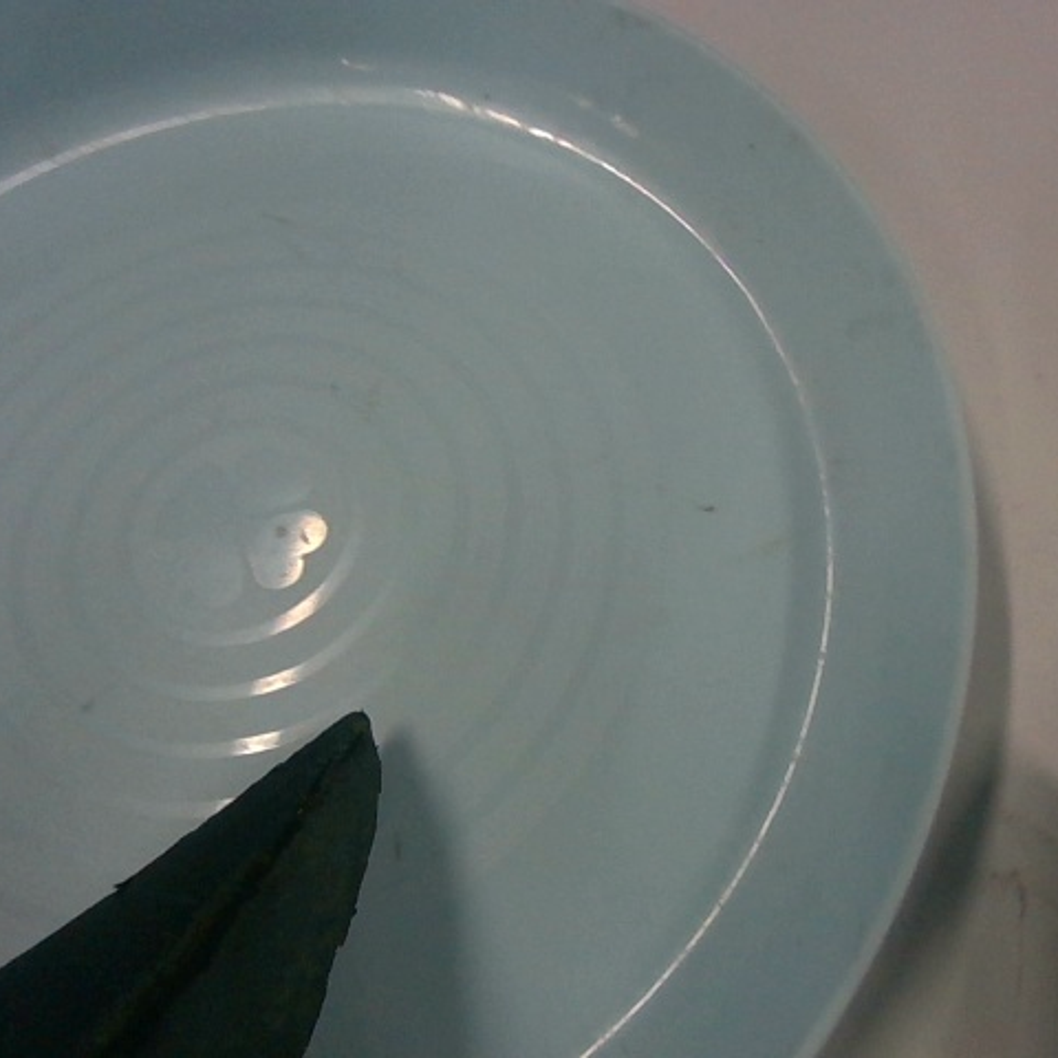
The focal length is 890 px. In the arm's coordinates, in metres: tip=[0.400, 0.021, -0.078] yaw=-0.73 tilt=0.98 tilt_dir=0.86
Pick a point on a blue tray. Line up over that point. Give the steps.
Blue tray: at (455, 508)
Spot straight below the gripper: (738, 754)
Error right in the image ≈ -0.037 m
Error up in the image ≈ 0.033 m
Image right, in the arm's axes = (cos(yaw), sin(yaw)) = (cos(-0.73), sin(-0.73)) = (0.745, -0.667)
Image up, in the arm's axes = (-sin(yaw), cos(yaw)) = (0.667, 0.745)
Move = error right × image right + error up × image up = -0.037 × (0.745, -0.667) + 0.033 × (0.667, 0.745) = (-0.006, 0.049) m
Target = tip + move = (0.400, 0.021) + (-0.006, 0.049) = (0.394, 0.070) m
Length of the move = √((-0.006)² + 0.049²) = 0.049 m
Lined up before the move (within 0.02 m)? 0.049 ≥ 0.02, so no
